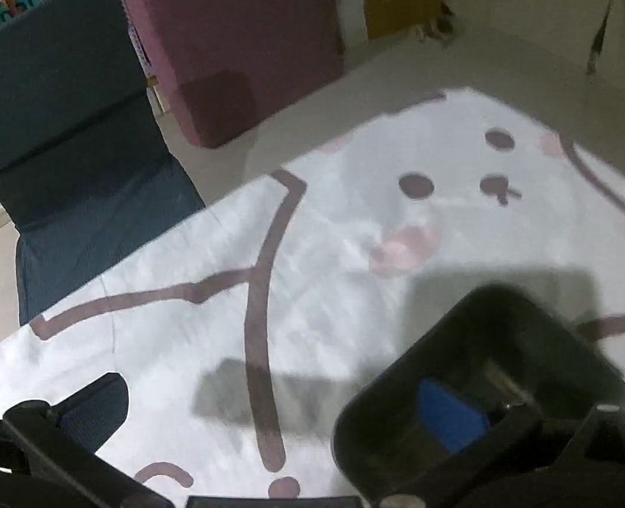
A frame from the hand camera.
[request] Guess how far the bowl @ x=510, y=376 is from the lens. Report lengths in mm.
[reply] It's 191 mm away.
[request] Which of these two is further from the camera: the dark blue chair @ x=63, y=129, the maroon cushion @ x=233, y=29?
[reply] The maroon cushion sits farther back.
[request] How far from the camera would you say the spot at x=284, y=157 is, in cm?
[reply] Roughly 155.0 cm from the viewpoint.
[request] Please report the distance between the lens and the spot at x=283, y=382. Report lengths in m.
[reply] It's roughly 0.206 m from the lens.
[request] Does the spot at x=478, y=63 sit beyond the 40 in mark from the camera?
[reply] yes
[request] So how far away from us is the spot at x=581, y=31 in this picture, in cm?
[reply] I'd estimate 170.1 cm.
